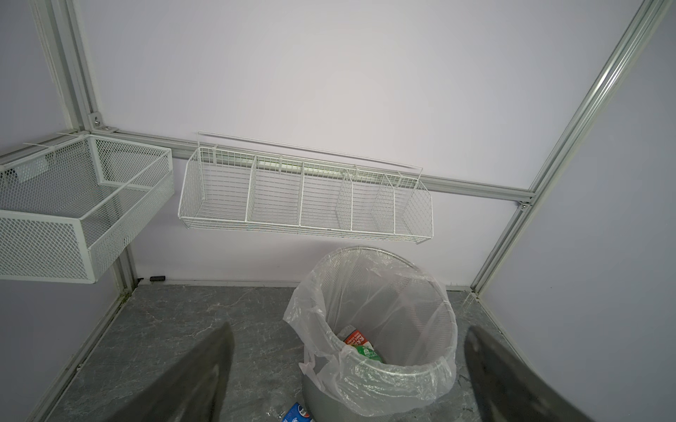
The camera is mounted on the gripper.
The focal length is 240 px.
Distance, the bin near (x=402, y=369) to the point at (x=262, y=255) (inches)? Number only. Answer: 20.8
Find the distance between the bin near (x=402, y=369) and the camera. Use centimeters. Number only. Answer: 31.7
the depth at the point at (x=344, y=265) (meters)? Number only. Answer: 0.522
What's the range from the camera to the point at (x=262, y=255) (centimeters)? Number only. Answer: 72.8
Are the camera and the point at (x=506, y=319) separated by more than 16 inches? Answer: yes
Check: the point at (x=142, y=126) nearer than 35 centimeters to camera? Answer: no
